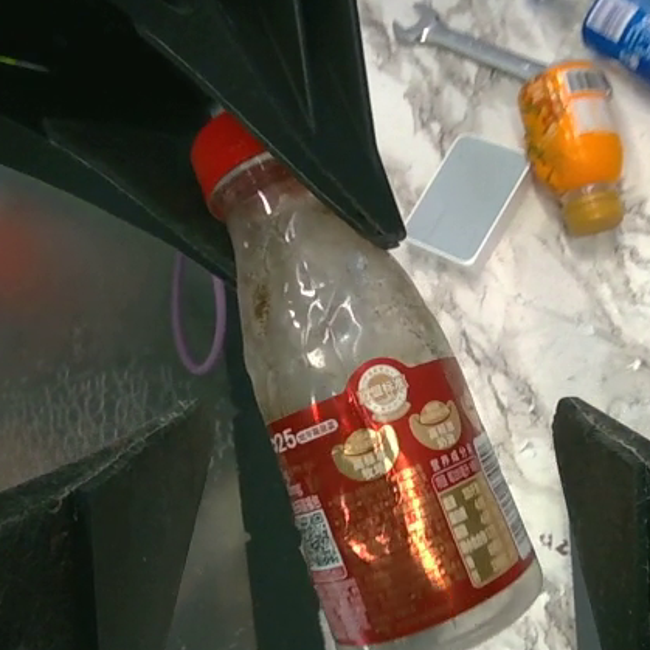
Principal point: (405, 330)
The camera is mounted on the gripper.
Report x, y, z in millimetres for the orange-banded bottle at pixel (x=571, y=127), relative to the camera, with axes x right, y down, z forward.
Answer: (115, -140, 419)
